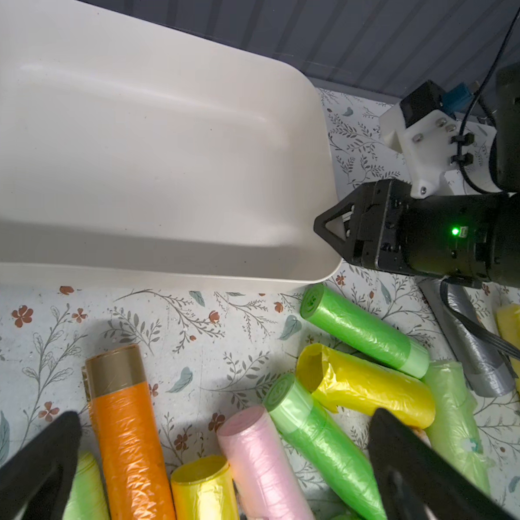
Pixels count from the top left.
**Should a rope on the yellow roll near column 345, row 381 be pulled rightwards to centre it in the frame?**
no

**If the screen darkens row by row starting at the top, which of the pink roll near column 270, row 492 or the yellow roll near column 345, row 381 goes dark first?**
the yellow roll

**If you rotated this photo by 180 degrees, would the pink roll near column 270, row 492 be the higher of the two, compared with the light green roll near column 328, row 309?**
yes

